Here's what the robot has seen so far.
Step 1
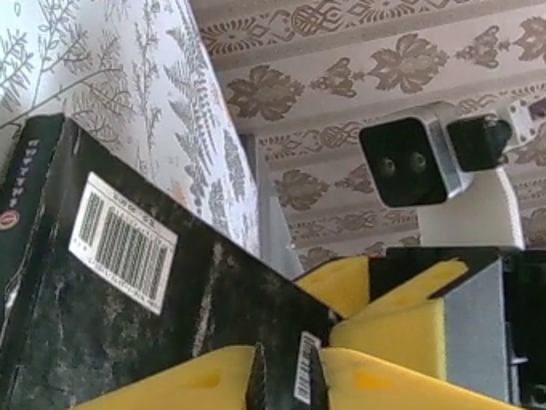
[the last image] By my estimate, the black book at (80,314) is 16.3 centimeters from the camera.
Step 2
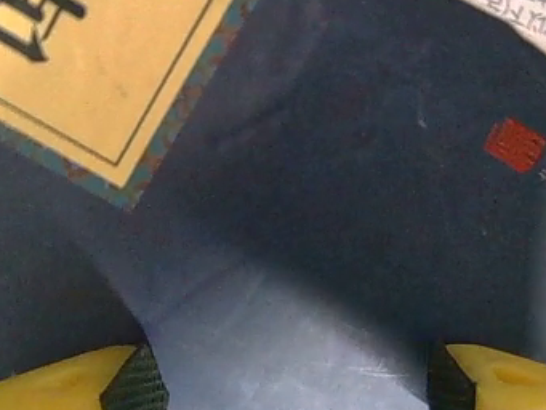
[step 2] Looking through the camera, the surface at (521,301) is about 9.7 centimeters away.
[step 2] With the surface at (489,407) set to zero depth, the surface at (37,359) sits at 2.3 centimeters.
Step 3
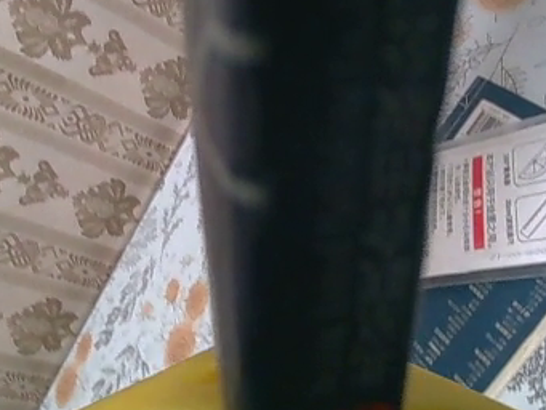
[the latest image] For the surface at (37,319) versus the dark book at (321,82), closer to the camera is the dark book at (321,82).
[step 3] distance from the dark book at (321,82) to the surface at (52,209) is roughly 62.4 centimeters
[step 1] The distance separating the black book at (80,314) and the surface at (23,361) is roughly 2.5 centimeters.
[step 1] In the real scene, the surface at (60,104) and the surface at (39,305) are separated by 8.8 centimeters, point to point.
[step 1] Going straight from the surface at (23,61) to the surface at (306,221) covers 55.7 centimeters.
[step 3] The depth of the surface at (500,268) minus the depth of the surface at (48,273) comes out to -33.0 centimeters.
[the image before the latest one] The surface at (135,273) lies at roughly 9.4 centimeters from the camera.
